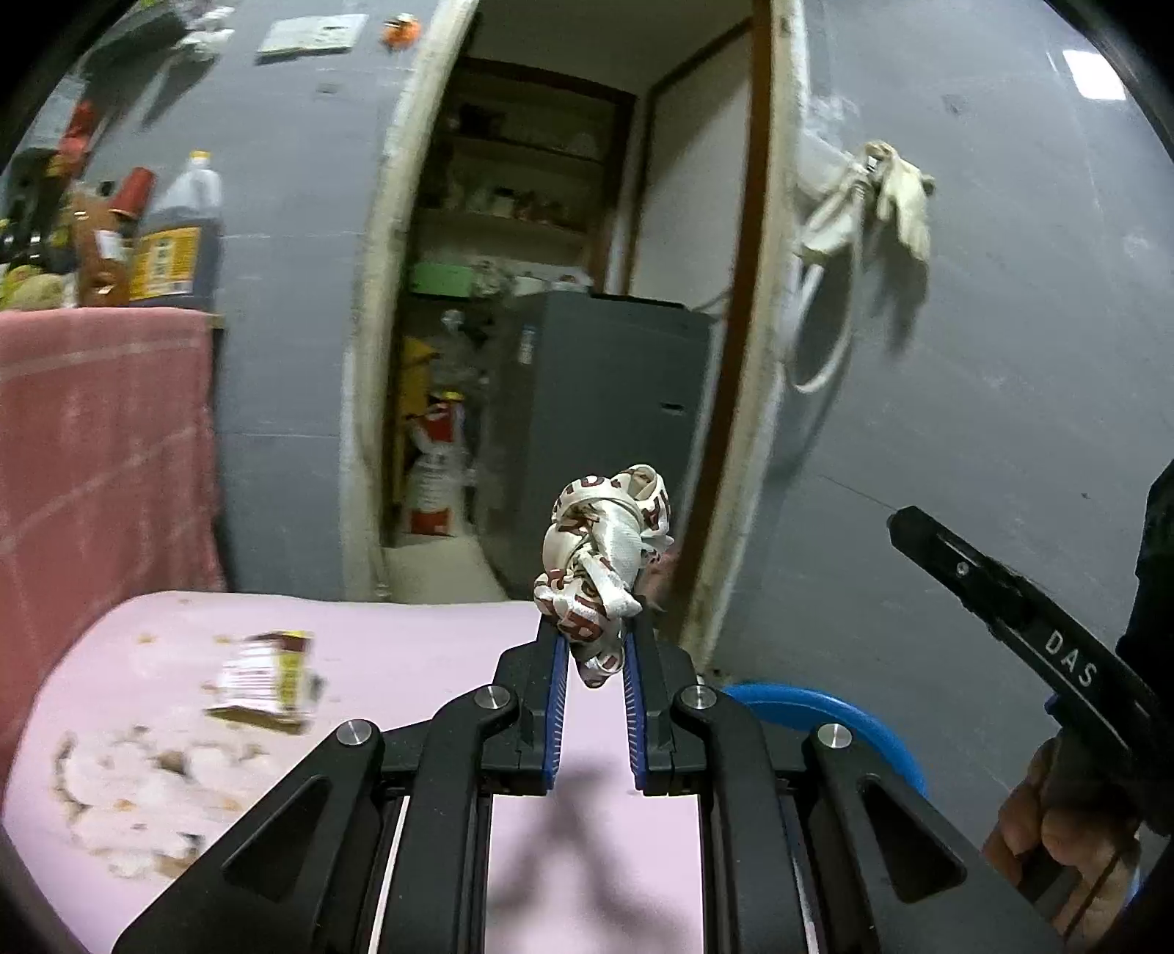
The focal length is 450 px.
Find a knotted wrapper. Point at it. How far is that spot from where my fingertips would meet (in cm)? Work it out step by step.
Where the fingertips would meet: at (588, 611), depth ≈ 13.1 cm
Knotted wrapper: at (602, 557), depth ≈ 11.6 cm
Ahead = object depth - fingertip depth = 11.6 - 13.1 = -1.5 cm
Right of the fingertips ≈ 0.4 cm
Down from the fingertips ≈ -1.8 cm
Total distance = √(ahead² + right² + down²) = √((-1.5)² + 0.4² + (-1.8)²) = 2.4 cm
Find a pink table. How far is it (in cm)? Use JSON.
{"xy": [412, 646], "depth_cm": 29.6}
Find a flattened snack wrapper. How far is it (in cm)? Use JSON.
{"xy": [265, 678], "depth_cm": 19.4}
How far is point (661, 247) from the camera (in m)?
1.492
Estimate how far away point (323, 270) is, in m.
0.495
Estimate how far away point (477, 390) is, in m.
1.586
